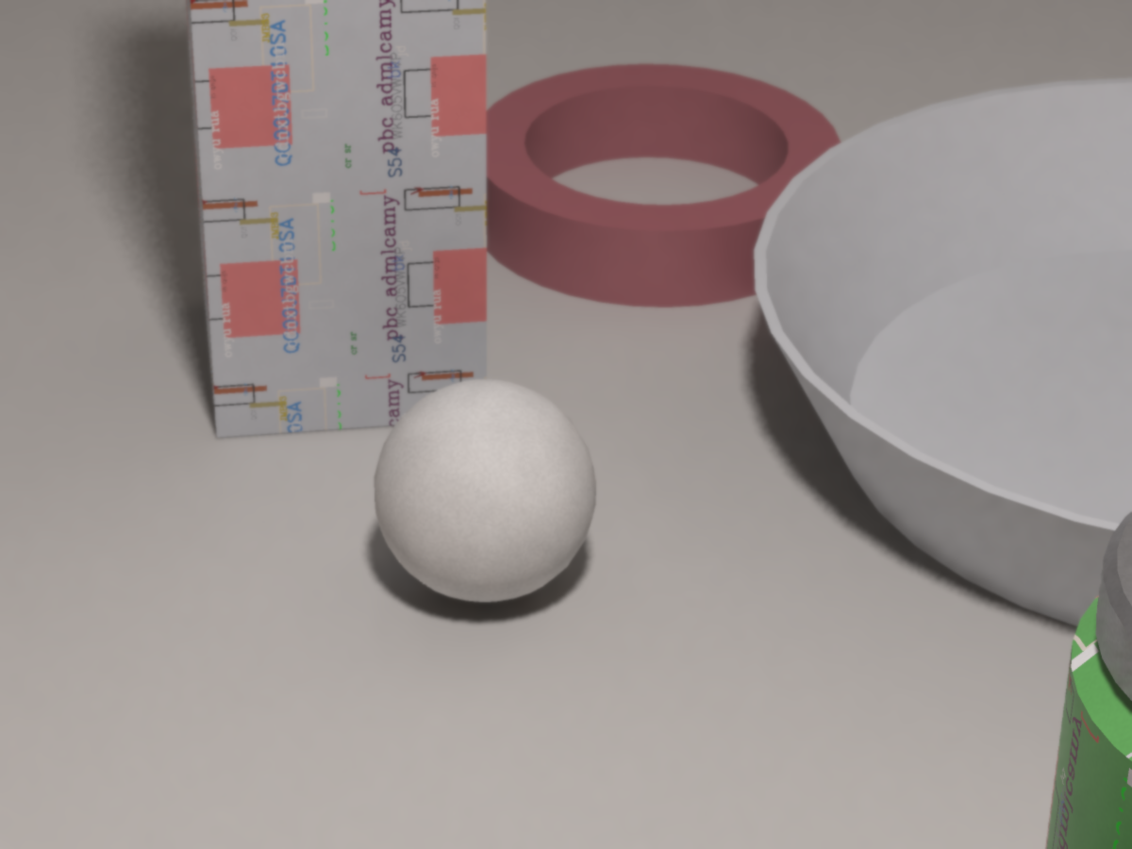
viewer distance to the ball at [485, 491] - 26 inches.
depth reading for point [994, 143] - 32 inches.
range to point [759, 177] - 34 inches.
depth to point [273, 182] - 28 inches.
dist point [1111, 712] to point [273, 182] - 12 inches.
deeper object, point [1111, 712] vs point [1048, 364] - Point [1048, 364].
